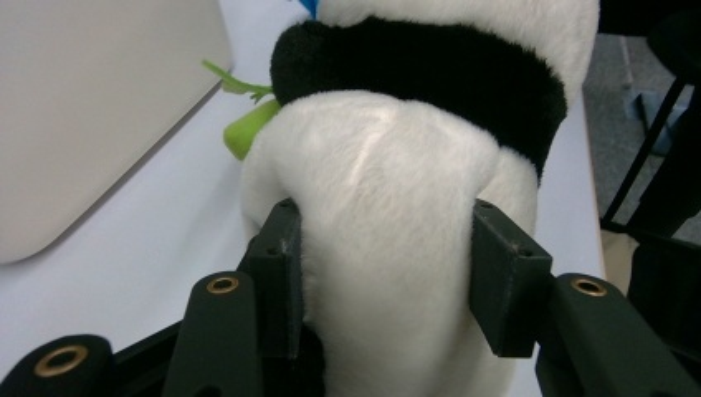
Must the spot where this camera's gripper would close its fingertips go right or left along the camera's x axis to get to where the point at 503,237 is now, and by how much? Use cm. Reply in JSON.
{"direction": "right", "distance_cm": 2.4}

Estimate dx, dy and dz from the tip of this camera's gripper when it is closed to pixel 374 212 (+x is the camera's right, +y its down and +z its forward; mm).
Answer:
(-4, -4, -27)

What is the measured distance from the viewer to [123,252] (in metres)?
0.233

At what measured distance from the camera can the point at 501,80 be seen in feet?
0.423

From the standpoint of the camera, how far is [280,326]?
0.250ft

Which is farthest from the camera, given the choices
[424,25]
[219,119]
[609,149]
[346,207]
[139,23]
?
[609,149]

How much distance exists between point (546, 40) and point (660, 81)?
1.639 meters

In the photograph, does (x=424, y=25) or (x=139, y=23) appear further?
(x=139, y=23)

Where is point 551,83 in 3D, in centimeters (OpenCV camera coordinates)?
(7.3, -4.2, 12.9)

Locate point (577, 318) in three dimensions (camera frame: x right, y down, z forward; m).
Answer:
(0.038, 0.020, 0.060)

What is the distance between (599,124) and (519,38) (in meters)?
1.352

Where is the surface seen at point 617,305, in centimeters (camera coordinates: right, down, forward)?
(4.7, 1.9, 6.3)

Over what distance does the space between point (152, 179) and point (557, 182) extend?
0.968 ft

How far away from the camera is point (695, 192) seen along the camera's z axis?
1.391ft

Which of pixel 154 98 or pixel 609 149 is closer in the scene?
pixel 154 98

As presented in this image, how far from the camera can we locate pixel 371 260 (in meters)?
0.087

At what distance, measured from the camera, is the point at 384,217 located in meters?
0.087

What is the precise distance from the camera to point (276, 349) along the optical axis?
0.255 feet

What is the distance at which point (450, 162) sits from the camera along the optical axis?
3.64 inches

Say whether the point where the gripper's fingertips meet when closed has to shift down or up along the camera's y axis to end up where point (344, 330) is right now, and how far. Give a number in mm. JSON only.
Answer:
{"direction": "down", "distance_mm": 26}

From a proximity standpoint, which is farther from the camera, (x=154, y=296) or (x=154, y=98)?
(x=154, y=98)

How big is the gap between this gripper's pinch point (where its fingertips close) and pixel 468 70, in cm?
6.5

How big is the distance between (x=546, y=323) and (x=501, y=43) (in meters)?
0.098

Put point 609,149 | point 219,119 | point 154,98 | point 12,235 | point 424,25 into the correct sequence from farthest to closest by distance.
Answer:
point 609,149, point 219,119, point 154,98, point 12,235, point 424,25

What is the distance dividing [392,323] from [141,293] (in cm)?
19.0

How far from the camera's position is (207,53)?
0.955ft

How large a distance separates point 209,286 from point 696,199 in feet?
1.895
